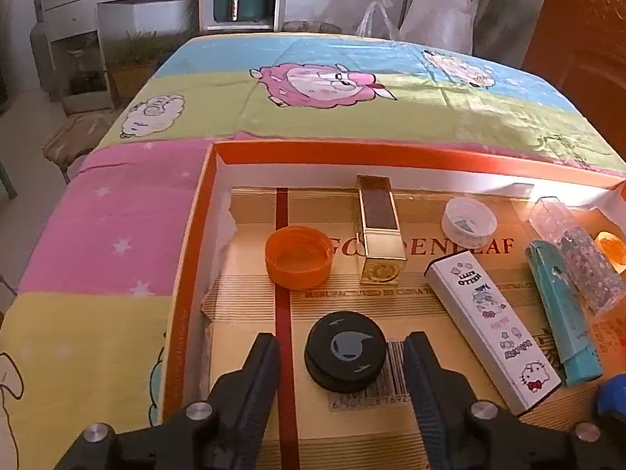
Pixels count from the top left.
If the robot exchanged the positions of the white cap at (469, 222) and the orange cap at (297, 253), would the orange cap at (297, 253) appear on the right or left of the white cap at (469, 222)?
right
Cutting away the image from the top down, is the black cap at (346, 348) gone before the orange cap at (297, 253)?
no
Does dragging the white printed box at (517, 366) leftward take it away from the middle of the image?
no
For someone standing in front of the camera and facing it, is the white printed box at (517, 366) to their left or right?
left
